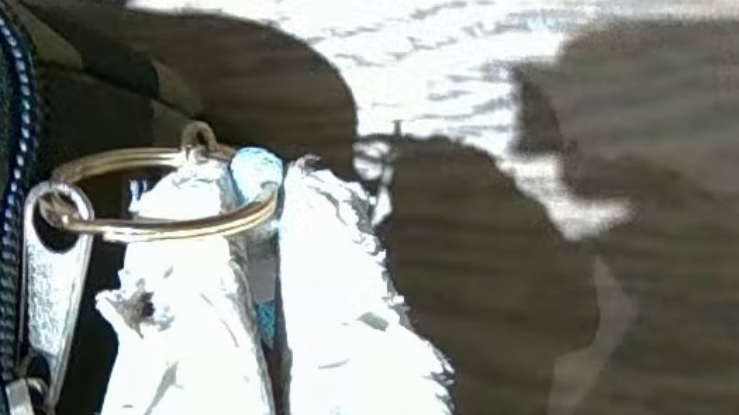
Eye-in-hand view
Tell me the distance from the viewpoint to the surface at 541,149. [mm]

279 millimetres

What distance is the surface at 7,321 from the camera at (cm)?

10.2 centimetres

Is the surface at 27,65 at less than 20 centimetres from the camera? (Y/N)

Y

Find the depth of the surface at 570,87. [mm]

277 millimetres

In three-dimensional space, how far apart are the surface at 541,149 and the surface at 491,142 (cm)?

1.4 centimetres

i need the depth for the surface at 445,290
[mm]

284 millimetres

